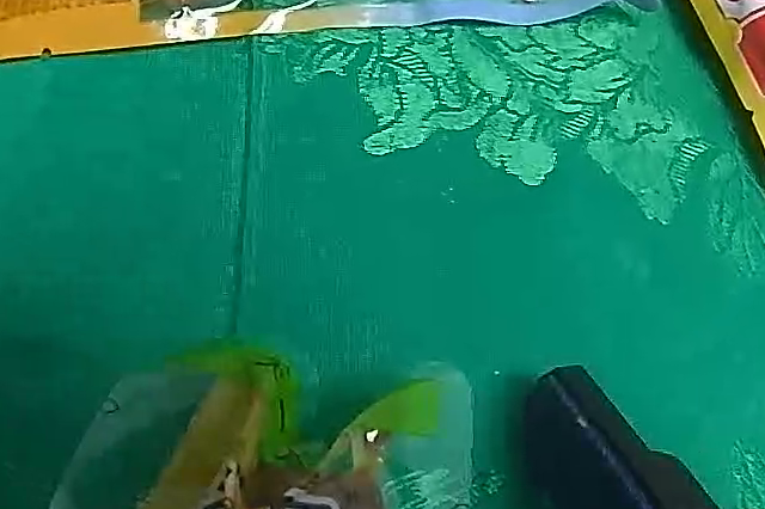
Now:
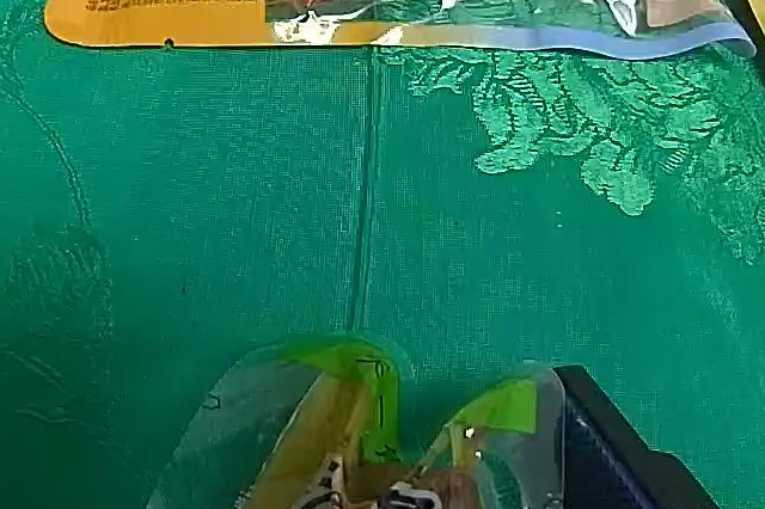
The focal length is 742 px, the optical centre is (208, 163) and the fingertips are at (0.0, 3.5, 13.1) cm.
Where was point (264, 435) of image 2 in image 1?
[163, 438]
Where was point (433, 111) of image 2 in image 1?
[317, 97]
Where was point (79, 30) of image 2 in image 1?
out of view
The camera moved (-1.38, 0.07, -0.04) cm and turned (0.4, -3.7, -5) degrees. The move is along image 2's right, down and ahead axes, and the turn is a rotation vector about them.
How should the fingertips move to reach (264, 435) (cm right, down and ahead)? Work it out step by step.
In image 1: (163, 438)
Lens distortion: too large to triangulate
Depth ≈ 10.8 cm
Right of the camera ≈ 0.9 cm
Down from the camera ≈ 4.2 cm
Offset = (right, down, depth) − fingertips = (0.9, 4.2, 10.8) − (0.0, 3.5, 13.1) = (0.9, 0.7, -2.3) cm
Would the fingertips close on that exact spot? yes
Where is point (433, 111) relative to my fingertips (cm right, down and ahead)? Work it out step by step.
In image 1: (317, 97)
Lens distortion: too large to triangulate
Depth ≈ 14.6 cm
Right of the camera ≈ 4.6 cm
Down from the camera ≈ -1.0 cm
Offset = (right, down, depth) − fingertips = (4.6, -1.0, 14.6) − (0.0, 3.5, 13.1) = (4.6, -4.5, 1.5) cm
Would the fingertips close on that exact spot? no
